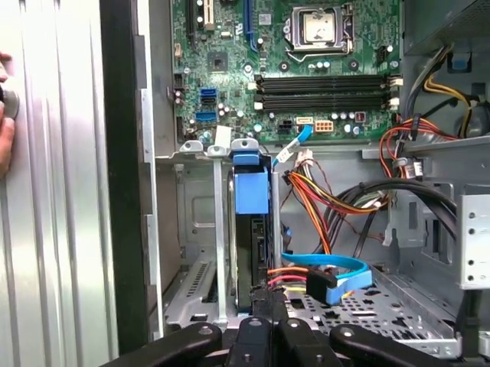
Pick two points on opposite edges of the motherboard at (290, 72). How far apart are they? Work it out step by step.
Real span ≈ 24.8 cm
Endpoints: (174, 72), (399, 72)
Apparent span = 399 - 174 = 225 px
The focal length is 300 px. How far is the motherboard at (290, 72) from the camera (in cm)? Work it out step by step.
Distance = focal length · real span / apparent span = 300 · 24.8 / 225 = 33.1 cm
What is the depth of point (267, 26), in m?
0.331
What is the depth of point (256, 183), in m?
0.199
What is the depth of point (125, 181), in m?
0.183
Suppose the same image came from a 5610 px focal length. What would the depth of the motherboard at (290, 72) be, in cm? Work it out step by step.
Distance = focal length · real span / apparent span = 5610 · 24.8 / 225 = 618.3 cm
